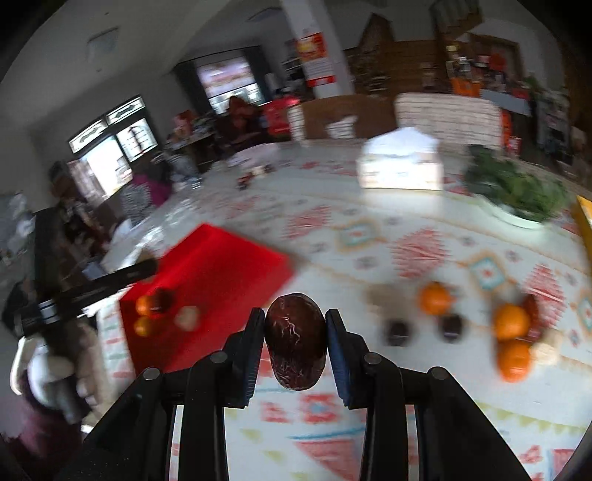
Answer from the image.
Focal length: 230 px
Using depth, how far is the spot at column 134, row 295 from the spot at column 260, row 71 (centimetres)? Roughly is fine. The distance is about 725cm.
Using depth, how far is the spot at column 439, row 198 from the spot at column 226, row 119 (centimetres)? Roughly is fine. The distance is about 373cm.
Using depth, how far is the spot at column 308, row 144 from the spot at column 456, row 229 (centimetres)? Roughly is fine. The distance is about 59cm.
Depth check: which is nearer the camera, the spot at column 195, row 295 or the spot at column 260, row 71? The spot at column 195, row 295 sits closer.
Camera distance of the spot at column 456, row 229 (centimetres)? Roughly is fine. The camera is 25cm from the spot at column 456, row 229.
How far is the spot at column 226, row 119 from where the picture was taken (centimetres)? Roughly is fine. Close to 310cm.
Does the spot at column 439, row 198 or the spot at column 308, row 144 sit farther from the camera? The spot at column 308, row 144 sits farther back.
